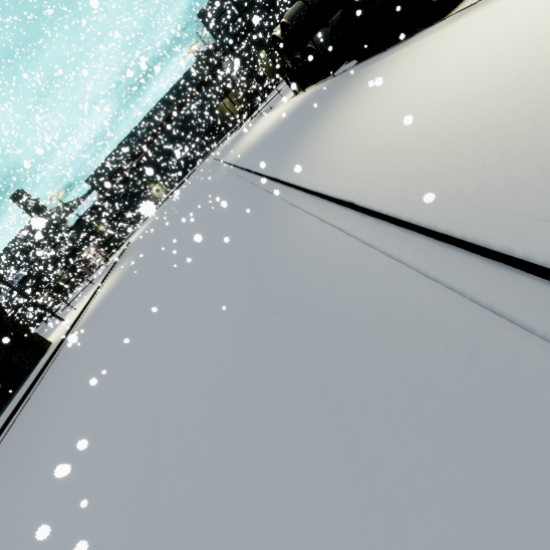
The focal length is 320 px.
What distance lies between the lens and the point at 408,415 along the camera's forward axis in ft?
8.36

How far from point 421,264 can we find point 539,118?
197 cm

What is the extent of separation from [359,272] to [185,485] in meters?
3.36

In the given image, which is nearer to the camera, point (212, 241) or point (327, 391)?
point (327, 391)

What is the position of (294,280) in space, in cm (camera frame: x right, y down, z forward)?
(31, 10, 529)

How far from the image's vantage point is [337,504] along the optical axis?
2421 millimetres

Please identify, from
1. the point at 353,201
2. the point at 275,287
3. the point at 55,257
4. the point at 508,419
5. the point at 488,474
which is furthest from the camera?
the point at 55,257

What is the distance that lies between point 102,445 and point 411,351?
596 centimetres

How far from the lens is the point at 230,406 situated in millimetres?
4115

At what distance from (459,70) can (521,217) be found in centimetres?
461

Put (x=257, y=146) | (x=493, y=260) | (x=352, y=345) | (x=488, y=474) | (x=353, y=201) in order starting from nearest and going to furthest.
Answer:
(x=488, y=474) → (x=493, y=260) → (x=352, y=345) → (x=353, y=201) → (x=257, y=146)

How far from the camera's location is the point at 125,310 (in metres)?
13.2

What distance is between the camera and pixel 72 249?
57720mm

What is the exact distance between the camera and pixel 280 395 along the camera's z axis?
3627 mm

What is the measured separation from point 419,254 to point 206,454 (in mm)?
3406

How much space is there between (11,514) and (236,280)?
23.2 ft

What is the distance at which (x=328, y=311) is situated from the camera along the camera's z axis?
13.6 feet

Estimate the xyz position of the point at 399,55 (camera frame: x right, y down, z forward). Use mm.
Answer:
(3601, -6349, 9789)

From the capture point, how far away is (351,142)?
7.34 meters

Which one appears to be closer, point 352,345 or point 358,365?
point 358,365

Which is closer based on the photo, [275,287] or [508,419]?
[508,419]

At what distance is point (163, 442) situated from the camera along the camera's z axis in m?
4.57

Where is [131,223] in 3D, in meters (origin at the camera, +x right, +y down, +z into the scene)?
(-28.68, -10.23, 63.36)
